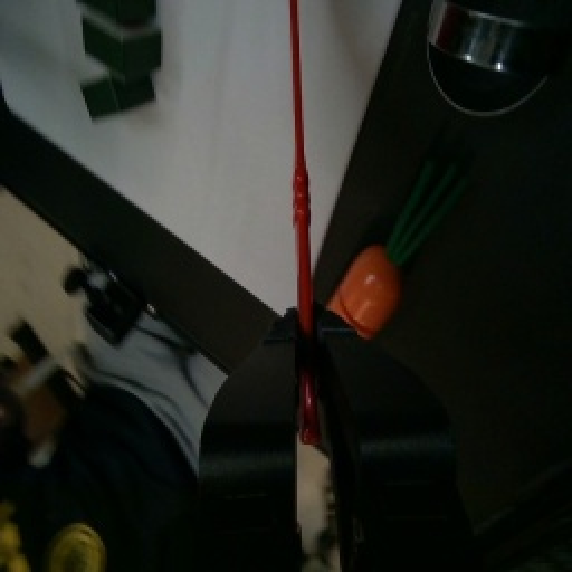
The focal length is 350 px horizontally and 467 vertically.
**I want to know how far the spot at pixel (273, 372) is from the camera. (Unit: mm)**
94

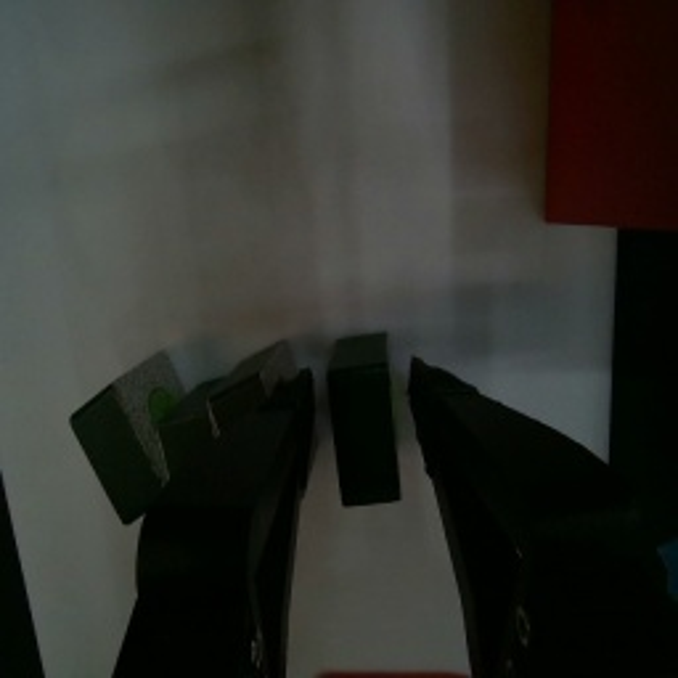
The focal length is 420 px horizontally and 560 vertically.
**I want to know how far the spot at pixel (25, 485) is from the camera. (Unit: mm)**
196

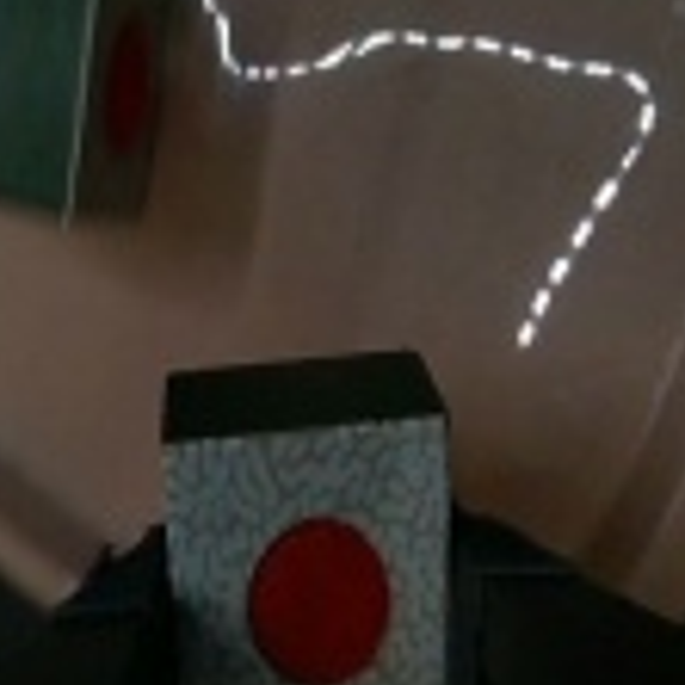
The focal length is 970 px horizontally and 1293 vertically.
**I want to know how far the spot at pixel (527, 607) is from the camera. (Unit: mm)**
108

